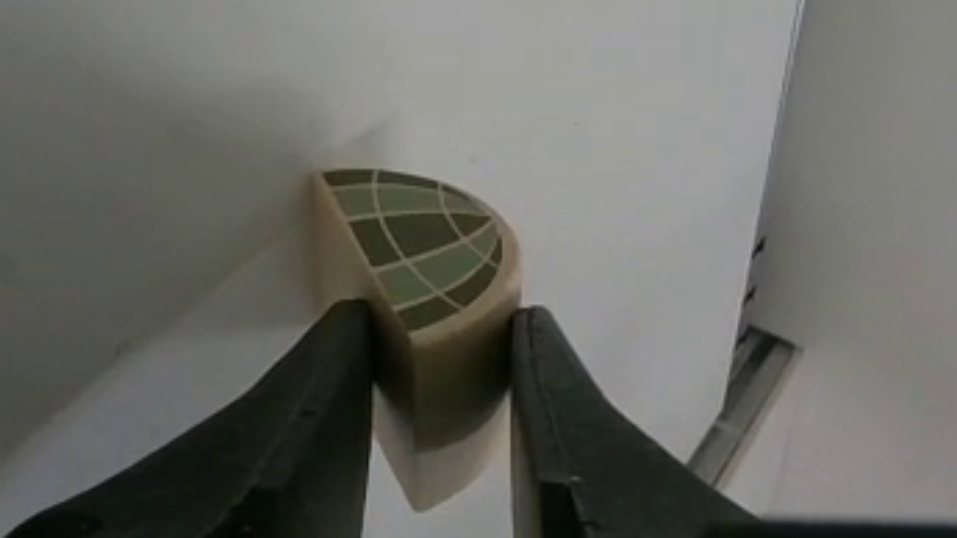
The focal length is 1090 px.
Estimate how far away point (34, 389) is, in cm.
13.0
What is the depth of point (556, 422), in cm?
10.0
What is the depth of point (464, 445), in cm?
15.1
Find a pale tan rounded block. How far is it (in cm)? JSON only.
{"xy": [411, 245], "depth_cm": 15.0}
